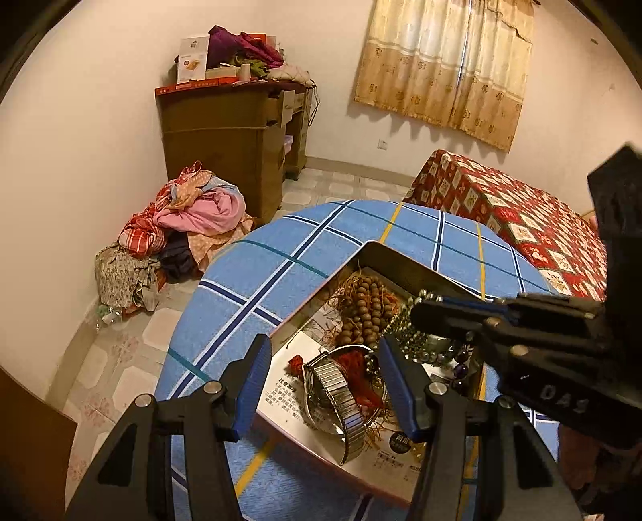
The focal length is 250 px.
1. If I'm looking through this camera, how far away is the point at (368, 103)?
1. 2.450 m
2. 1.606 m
2.
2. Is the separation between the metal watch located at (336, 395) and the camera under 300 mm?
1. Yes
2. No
1.
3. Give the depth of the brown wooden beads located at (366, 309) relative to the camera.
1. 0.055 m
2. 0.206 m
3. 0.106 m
2.
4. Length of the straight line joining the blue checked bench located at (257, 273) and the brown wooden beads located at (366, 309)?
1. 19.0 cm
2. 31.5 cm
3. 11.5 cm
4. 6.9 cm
3.
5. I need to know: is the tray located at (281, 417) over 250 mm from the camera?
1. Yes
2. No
2.
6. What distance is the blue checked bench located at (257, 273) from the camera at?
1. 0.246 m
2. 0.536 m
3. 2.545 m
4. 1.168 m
1.
